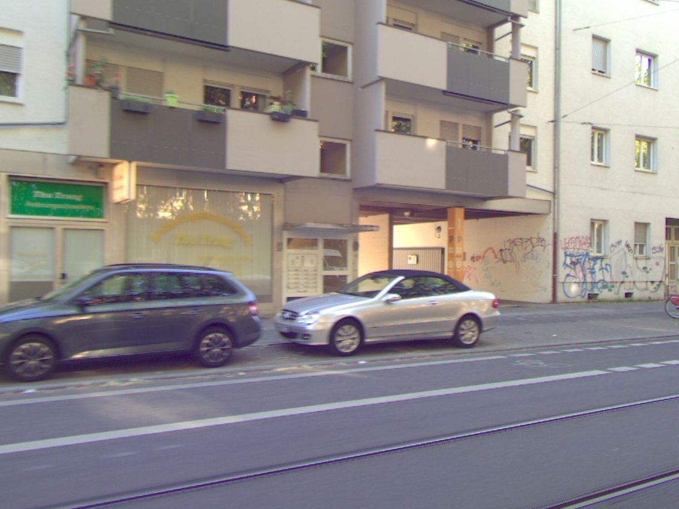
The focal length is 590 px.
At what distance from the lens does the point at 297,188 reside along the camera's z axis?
16.4 meters

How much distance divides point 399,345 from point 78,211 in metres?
7.95

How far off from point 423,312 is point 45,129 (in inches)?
359

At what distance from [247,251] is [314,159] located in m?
3.19

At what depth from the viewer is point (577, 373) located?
26.9 feet

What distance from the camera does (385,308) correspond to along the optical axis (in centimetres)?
1042

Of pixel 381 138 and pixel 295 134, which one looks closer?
pixel 295 134

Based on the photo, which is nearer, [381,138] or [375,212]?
[381,138]

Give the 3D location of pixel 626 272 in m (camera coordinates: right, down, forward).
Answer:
(11.64, 0.71, 24.07)

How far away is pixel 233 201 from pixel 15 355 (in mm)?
8599

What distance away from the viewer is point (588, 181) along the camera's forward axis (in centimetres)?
2275

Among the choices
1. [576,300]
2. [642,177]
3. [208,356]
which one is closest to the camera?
[208,356]

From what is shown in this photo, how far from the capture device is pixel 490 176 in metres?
18.2

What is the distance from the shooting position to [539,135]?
70.8ft

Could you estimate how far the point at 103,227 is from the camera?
1367 centimetres

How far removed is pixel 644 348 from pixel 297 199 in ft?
30.3

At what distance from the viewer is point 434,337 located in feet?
39.4

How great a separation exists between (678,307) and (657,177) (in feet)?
30.1

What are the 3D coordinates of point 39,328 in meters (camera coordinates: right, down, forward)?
(-3.86, 0.92, 7.51)

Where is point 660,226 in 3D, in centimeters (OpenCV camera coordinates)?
(1367, -113, 2532)

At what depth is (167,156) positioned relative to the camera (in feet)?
42.4

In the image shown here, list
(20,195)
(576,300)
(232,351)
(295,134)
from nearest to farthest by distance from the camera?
(232,351) → (20,195) → (295,134) → (576,300)

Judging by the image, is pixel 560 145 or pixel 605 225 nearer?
pixel 560 145
